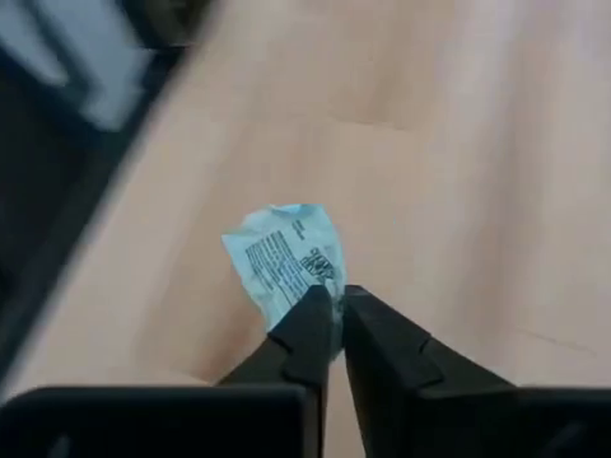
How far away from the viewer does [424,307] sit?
0.507 feet

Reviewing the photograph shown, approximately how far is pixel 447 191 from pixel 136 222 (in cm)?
13.5

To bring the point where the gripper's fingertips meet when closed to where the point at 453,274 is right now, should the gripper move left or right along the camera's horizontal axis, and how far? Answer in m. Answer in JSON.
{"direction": "right", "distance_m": 0.049}

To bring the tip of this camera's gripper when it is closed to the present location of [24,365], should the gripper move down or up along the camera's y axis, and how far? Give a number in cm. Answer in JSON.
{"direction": "down", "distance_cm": 3.6}

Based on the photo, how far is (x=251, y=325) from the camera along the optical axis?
0.519 ft

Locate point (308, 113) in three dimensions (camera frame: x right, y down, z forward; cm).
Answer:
(0.1, -5.5, 19.6)

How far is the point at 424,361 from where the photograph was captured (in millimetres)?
66

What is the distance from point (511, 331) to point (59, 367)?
0.565 feet

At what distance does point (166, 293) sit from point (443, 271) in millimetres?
111

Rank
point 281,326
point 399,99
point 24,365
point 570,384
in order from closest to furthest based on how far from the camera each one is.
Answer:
point 281,326 → point 570,384 → point 24,365 → point 399,99

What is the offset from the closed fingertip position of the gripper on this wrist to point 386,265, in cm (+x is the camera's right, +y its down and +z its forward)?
(2.4, -0.5, 5.3)

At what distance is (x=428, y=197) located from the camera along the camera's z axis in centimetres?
17.2

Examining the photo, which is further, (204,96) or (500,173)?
(204,96)

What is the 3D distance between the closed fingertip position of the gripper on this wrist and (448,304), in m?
0.07

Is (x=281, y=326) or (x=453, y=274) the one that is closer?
(x=281, y=326)

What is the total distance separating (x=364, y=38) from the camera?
0.693ft

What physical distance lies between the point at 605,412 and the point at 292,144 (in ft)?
0.55

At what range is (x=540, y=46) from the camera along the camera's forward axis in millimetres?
197

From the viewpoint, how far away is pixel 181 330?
0.16 m

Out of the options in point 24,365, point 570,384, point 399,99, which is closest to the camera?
point 570,384

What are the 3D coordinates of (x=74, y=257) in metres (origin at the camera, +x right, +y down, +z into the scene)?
(-0.102, 0.013, 0.178)

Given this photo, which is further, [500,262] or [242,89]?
[242,89]

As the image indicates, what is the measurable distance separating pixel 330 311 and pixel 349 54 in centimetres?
15.9

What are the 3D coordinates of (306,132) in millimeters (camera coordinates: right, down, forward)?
(0, -44, 192)

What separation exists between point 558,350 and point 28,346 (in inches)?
7.96

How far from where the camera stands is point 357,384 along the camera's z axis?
90 mm

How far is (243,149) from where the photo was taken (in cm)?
19.2
